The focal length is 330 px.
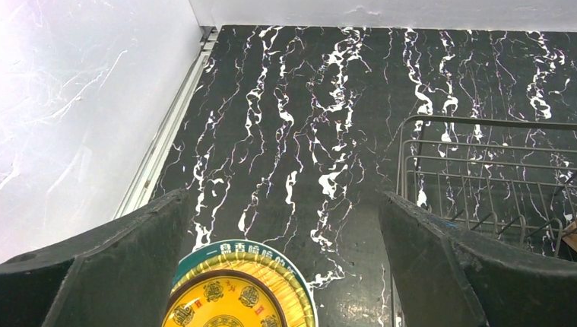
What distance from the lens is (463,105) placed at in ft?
1.673

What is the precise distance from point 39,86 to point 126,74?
148 millimetres

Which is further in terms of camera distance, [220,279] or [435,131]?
[435,131]

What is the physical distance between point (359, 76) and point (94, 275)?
54.6 cm

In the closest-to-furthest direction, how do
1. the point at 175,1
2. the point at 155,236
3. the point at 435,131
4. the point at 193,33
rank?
the point at 155,236
the point at 435,131
the point at 175,1
the point at 193,33

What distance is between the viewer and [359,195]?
449 mm

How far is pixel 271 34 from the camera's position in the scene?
2.128ft

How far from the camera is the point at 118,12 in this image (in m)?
0.479

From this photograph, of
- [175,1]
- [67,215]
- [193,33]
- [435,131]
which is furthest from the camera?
[193,33]

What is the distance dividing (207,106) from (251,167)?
0.155 meters

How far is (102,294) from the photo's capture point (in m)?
0.080

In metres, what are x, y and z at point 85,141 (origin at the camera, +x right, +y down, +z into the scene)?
(-0.281, -0.031, 0.451)

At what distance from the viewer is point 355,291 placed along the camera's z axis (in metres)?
0.387

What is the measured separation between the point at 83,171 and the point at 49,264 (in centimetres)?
45.3

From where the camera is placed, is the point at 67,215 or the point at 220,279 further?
the point at 67,215

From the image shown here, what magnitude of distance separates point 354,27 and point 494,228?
43.2 cm

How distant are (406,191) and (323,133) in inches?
5.96

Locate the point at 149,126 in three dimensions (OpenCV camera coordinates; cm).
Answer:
(-24.7, -6.6, 58.3)

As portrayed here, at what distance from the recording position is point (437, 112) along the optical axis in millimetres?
507

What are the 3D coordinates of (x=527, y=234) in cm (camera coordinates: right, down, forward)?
(29.3, 8.7, 39.9)

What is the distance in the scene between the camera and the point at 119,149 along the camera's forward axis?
1.704 feet

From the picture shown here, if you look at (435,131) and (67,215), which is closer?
(67,215)

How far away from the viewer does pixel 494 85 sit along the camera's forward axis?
1.717ft
